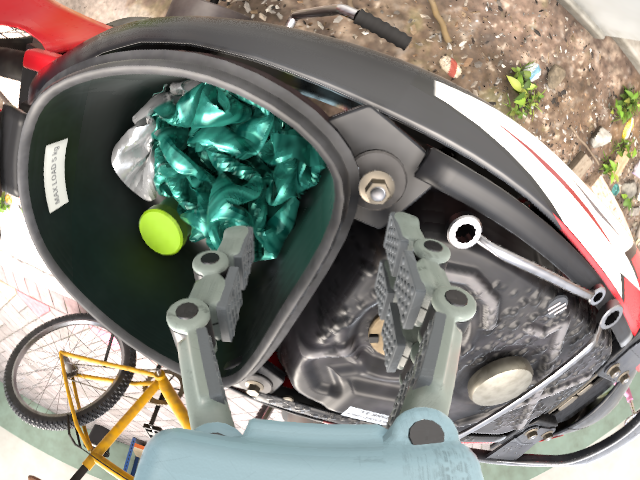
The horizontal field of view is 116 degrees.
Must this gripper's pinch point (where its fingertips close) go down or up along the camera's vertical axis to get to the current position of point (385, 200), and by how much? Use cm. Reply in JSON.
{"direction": "up", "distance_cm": 2.5}

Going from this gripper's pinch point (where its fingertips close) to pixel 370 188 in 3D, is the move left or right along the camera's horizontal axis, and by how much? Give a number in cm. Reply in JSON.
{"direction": "right", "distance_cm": 2.3}

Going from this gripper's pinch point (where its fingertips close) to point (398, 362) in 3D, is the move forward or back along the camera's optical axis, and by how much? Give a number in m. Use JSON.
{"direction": "back", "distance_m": 0.033}

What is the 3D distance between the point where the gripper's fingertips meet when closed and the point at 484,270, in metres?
0.102

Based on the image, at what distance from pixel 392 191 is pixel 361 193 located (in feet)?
0.049

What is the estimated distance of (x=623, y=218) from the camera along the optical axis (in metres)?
0.905

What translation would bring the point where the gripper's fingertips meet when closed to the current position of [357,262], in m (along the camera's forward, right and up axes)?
(0.040, 0.023, -0.006)

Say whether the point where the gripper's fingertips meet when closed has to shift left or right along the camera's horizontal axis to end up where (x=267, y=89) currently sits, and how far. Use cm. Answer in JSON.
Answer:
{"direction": "left", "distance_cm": 2.3}

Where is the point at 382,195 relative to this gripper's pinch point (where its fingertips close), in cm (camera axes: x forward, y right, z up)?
(-0.7, 2.9, 2.7)

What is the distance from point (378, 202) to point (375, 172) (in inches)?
0.55

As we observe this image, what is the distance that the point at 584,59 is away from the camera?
63.5cm

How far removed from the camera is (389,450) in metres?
0.048

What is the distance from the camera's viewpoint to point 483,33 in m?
0.641

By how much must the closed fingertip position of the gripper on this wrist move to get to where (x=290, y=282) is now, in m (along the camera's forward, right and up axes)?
(0.056, -0.018, -0.020)

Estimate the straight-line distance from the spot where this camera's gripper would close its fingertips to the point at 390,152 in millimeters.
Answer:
61

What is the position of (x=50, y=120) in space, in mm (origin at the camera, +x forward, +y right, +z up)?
(156, -192, 85)

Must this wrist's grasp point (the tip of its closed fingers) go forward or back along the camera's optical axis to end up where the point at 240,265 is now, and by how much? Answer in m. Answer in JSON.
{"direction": "back", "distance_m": 0.019}

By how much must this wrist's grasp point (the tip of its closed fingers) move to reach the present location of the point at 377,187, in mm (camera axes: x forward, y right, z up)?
(-9, 26, 31)

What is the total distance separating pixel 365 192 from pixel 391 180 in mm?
15

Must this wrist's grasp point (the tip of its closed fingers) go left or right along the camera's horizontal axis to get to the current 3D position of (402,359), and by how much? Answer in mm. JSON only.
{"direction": "right", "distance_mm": 33}
